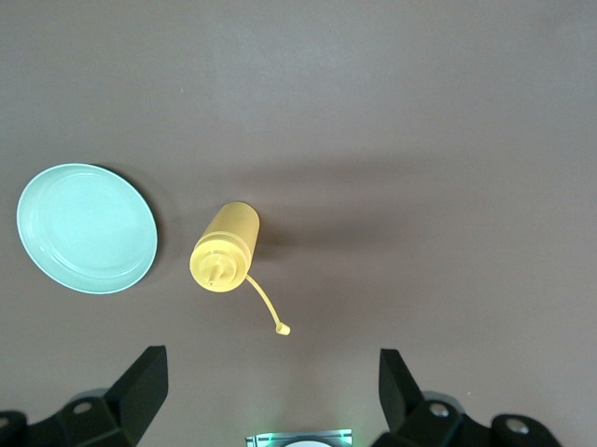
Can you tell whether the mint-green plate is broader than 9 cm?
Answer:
Yes.
